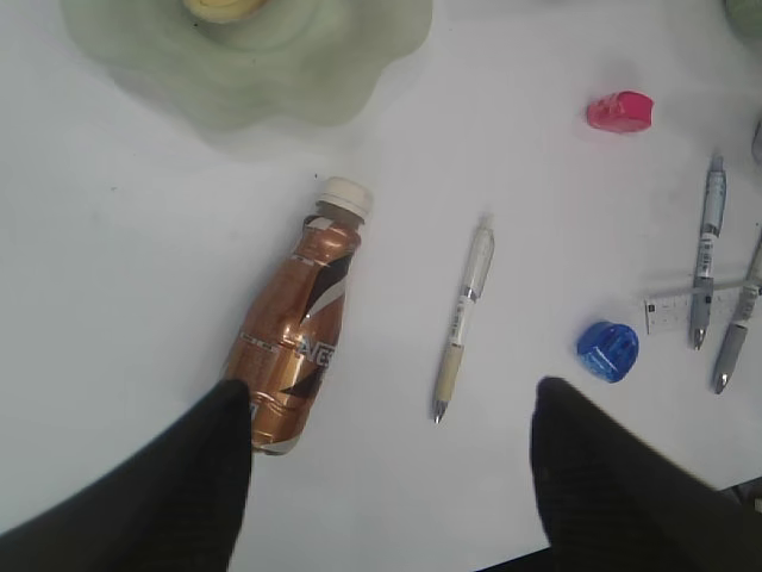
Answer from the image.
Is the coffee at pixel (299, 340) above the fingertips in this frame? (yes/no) Yes.
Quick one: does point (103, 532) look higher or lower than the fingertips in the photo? Lower.
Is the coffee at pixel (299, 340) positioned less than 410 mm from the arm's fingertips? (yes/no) Yes.
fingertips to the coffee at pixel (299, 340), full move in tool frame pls Left: 50 mm, down: 84 mm and forward: 190 mm.
